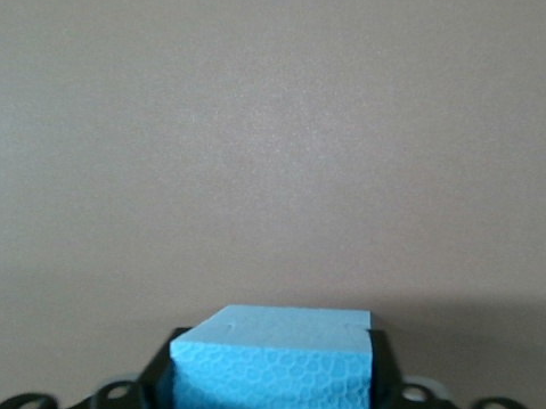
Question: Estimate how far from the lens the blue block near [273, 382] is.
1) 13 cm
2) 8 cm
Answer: 1) 13 cm

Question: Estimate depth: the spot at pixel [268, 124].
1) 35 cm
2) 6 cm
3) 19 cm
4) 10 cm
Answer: 3) 19 cm

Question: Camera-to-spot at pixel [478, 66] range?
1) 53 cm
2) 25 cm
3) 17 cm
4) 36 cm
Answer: 3) 17 cm

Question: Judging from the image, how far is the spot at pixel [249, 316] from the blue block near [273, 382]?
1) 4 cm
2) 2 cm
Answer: 1) 4 cm

